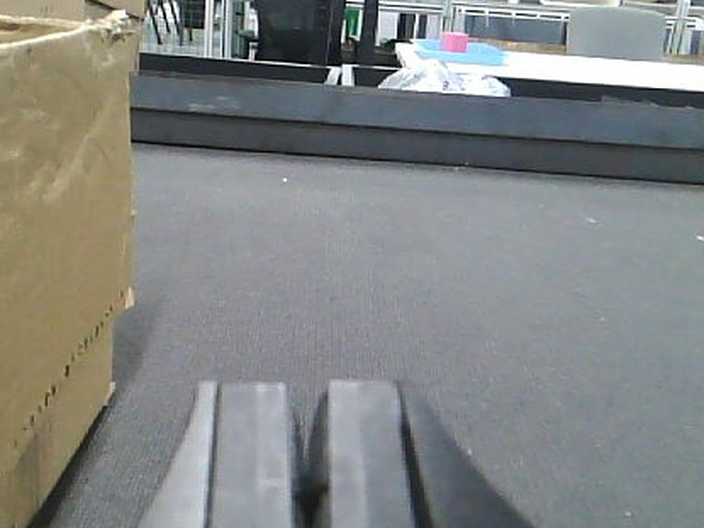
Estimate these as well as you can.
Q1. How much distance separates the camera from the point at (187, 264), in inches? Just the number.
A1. 25.5

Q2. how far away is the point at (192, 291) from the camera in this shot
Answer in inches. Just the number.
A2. 23.6

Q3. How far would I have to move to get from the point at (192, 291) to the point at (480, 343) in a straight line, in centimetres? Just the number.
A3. 20.5

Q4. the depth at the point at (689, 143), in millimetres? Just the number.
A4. 1012

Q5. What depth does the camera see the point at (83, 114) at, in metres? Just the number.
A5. 0.325

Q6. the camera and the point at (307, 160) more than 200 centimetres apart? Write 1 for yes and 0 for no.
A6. 0

